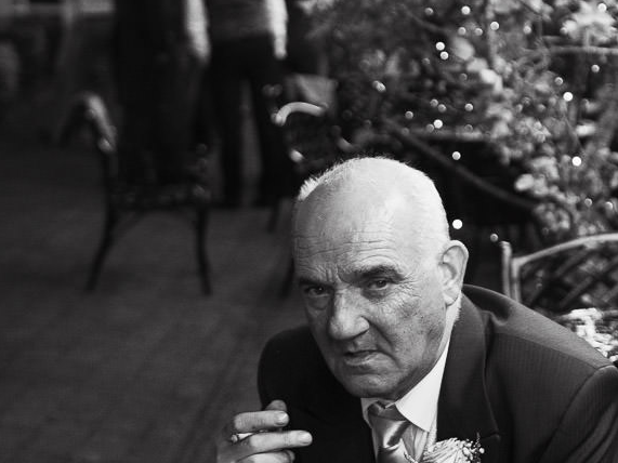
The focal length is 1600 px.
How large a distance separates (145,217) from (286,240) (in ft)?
4.92

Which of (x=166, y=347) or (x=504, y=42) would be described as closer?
(x=504, y=42)

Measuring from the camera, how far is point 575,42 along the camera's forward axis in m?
5.56

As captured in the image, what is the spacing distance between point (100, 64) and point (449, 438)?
18366mm

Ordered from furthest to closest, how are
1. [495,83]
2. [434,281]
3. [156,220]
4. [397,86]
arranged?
[156,220], [397,86], [495,83], [434,281]

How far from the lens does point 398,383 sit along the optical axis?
2.46 m

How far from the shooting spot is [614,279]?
456 cm

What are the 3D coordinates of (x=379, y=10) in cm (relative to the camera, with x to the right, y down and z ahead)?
(25, -78, 570)

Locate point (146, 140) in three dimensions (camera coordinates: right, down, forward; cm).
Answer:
(-121, -68, 1216)

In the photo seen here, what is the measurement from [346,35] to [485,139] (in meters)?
0.66

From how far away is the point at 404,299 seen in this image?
7.87 ft

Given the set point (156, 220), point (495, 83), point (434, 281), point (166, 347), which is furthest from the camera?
point (156, 220)

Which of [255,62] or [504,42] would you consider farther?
[255,62]

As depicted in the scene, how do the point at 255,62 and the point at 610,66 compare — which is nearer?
the point at 610,66

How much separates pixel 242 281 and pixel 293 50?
4.17 meters

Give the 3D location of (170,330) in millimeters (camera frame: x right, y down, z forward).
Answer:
(-695, 500, 8105)

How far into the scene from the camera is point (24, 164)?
47.3 ft

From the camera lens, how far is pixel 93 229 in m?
11.0

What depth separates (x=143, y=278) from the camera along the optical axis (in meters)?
9.39

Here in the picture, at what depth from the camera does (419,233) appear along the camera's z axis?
7.88ft

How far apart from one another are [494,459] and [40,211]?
31.5ft

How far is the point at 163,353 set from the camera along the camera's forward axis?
7.65 meters

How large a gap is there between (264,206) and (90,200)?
1.36 metres
